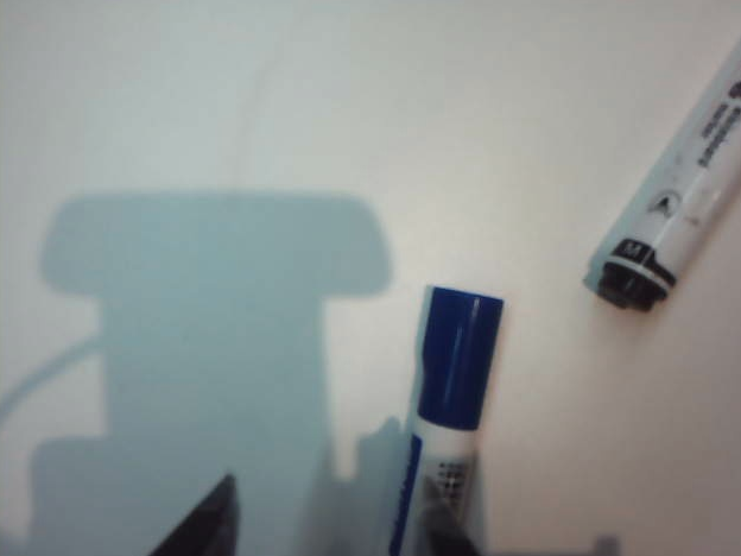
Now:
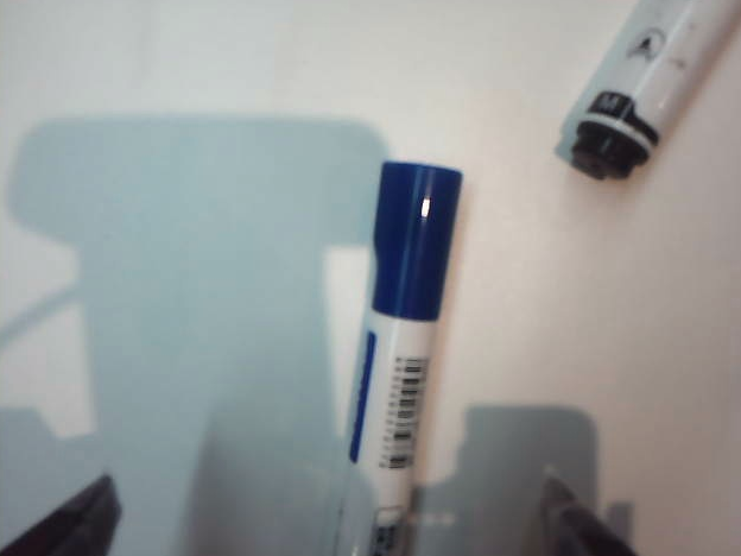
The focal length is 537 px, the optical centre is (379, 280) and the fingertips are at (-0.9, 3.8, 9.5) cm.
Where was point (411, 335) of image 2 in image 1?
[453, 443]
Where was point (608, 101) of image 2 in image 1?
[632, 248]
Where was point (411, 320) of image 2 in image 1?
[454, 428]
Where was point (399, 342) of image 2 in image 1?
[443, 449]
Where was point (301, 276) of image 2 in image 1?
[352, 378]
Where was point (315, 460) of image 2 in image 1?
[355, 555]
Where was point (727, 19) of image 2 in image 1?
[734, 185]
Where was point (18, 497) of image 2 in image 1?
out of view
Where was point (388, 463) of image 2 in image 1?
out of view
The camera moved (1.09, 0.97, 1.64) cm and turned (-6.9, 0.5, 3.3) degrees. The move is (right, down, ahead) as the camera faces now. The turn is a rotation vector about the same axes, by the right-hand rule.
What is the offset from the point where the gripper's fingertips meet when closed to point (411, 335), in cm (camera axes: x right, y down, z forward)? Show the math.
Match in image 1: (453, 443)
Lens distortion: small
Without the rotation = (453, 443) rotated by (6.9, -0.5, -3.3) degrees = (453, 370)
Disparity in x = 453 − 411 = 42 px
Pixels from centre = 453 − 379 = 74 px
Depth = (focal length × move right − pixels from centre × move ahead) ÷ disparity = (537 × 1.09 − 74 × 1.64) ÷ 42 = (585.33 − 121.36) ÷ 42 = 463.97 ÷ 42 = 11.0 cm
Right of the camera = (x − centre x) × depth ÷ focal length = (411 − 379) × 11.0 ÷ 537 = 0.7 cm
Down from the camera = (y − centre y) × depth ÷ focal length = (335 − 280) × 11.0 ÷ 537 = 1.1 cm
From the fingertips = (right, down, depth) − fingertips = (0.7, 1.1, 11.0) − (-0.9, 3.8, 9.5) = (1.6, -2.7, 1.5) cm
Between the fingers? no
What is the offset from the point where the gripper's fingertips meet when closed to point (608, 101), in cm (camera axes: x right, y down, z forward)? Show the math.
Match in image 1: (632, 248)
Lens distortion: small
Without the rotation = (632, 248) rotated by (6.9, -0.5, -3.3) degrees = (626, 168)
Disparity in y = 168 − 101 = 67 px
Pixels from centre = 168 − 280 = -112 px
Depth = (focal length × move down − pixels from centre × move ahead) ÷ disparity = (537 × 0.97 − (-112) × 1.64) ÷ 67 = (520.89 − (-183.68)) ÷ 67 = 704.57 ÷ 67 = 10.5 cm
Right of the camera = (x − centre x) × depth ÷ focal length = (608 − 379) × 10.5 ÷ 537 = 4.5 cm
Down from the camera = (y − centre y) × depth ÷ focal length = (101 − 280) × 10.5 ÷ 537 = -3.5 cm
From the fingertips = (right, down, depth) − fingertips = (4.5, -3.5, 10.5) − (-0.9, 3.8, 9.5) = (5.4, -7.3, 1.0) cm
Between the fingers? no
